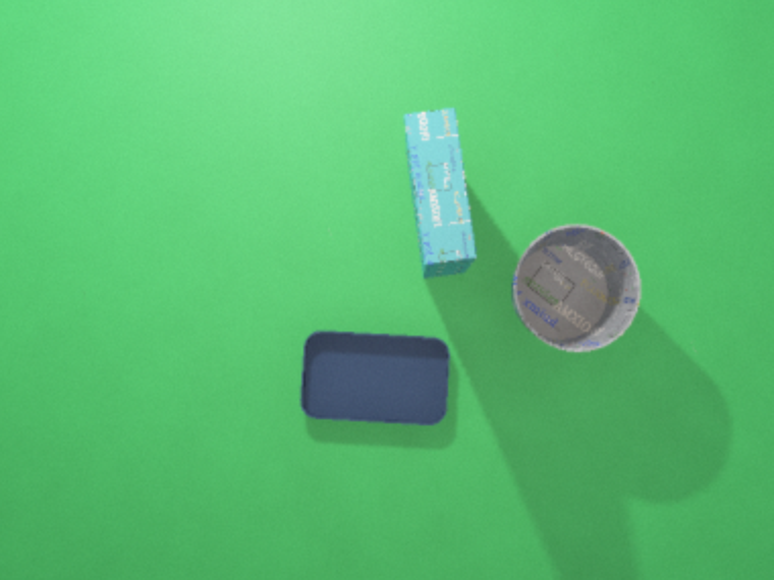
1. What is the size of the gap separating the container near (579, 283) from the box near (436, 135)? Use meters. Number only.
0.036
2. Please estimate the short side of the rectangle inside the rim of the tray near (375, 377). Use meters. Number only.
0.072
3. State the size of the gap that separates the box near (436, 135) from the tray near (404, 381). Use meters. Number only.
0.051
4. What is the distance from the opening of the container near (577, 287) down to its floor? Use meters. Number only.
0.096
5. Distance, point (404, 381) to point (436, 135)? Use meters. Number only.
0.267
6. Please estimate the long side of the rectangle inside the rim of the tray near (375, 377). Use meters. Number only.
0.124
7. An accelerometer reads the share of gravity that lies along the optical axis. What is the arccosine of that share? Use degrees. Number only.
3
